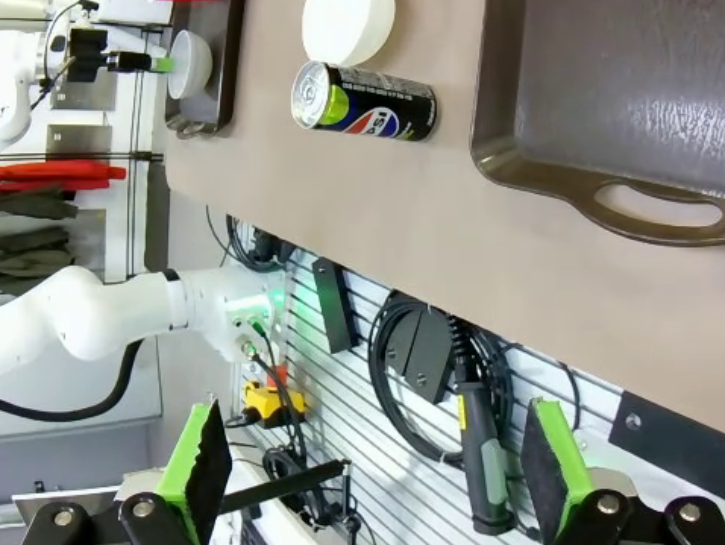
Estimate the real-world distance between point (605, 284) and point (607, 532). 11.2 inches
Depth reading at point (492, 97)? 14.9 inches
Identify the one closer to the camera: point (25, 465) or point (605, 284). Point (605, 284)
